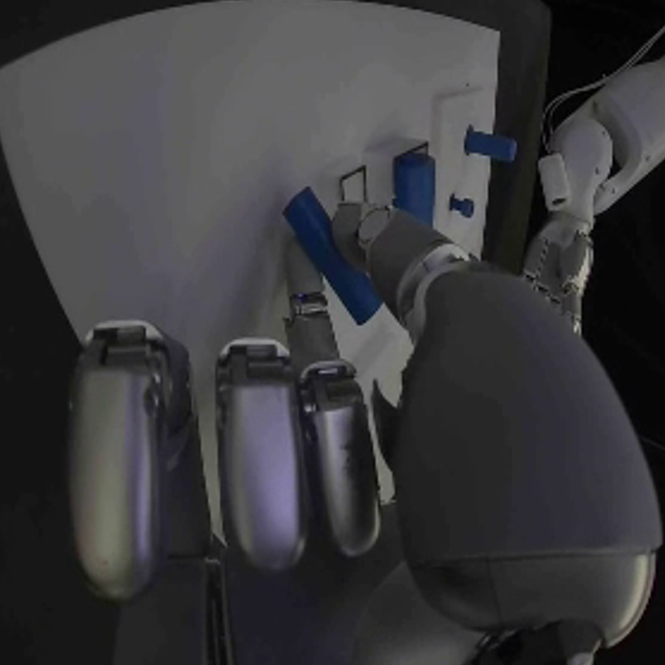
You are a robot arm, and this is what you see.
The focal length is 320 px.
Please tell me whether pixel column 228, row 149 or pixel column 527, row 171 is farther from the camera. Pixel column 527, row 171 is deeper.
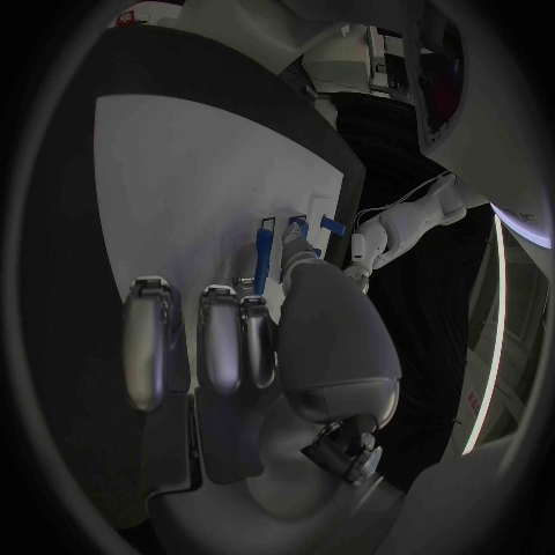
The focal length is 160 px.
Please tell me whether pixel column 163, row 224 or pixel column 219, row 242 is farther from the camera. Pixel column 219, row 242 is deeper.
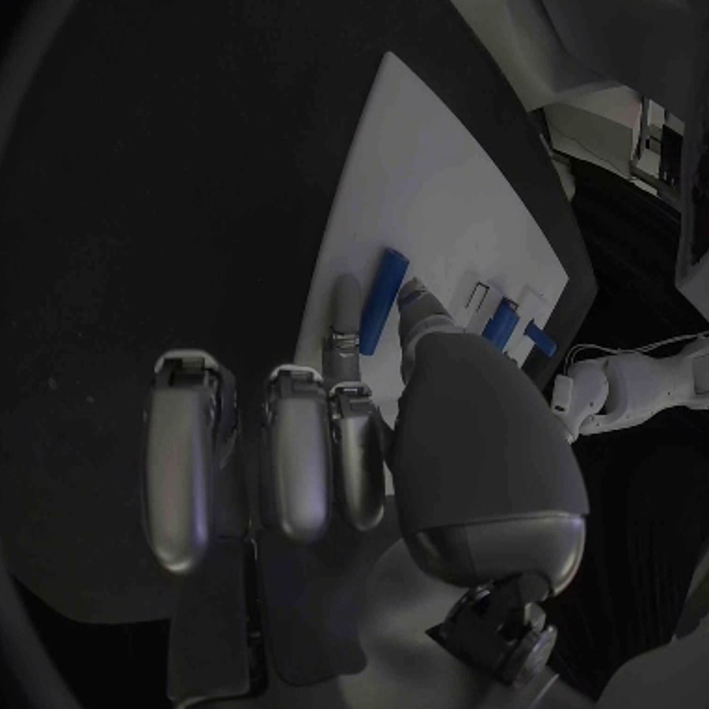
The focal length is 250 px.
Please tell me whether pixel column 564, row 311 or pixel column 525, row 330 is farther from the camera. Pixel column 564, row 311 is deeper.
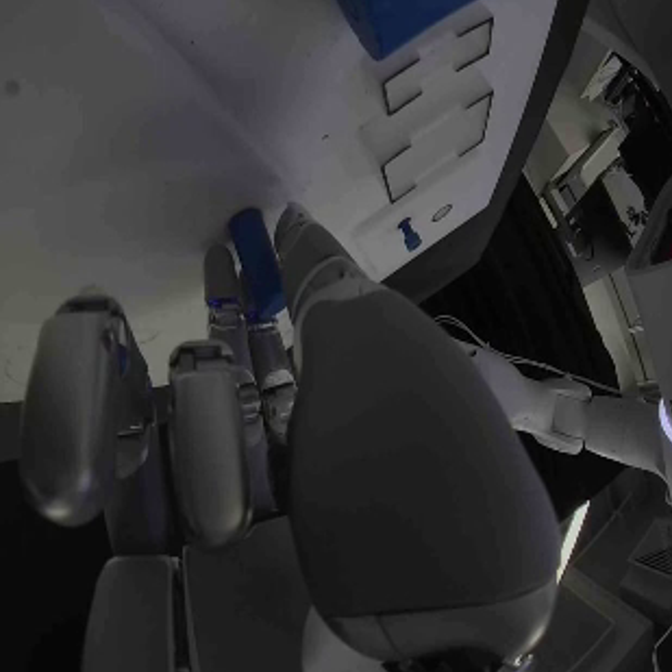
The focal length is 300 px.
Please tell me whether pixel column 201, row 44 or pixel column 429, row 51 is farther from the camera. Pixel column 429, row 51 is deeper.
